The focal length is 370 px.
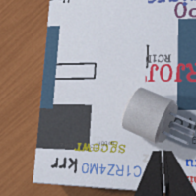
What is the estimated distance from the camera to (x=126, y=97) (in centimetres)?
26.8

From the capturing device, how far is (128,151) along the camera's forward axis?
26.2 centimetres

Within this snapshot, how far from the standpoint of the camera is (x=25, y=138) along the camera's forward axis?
1.099 ft

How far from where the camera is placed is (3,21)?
36.2cm

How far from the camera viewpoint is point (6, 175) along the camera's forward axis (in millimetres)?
336
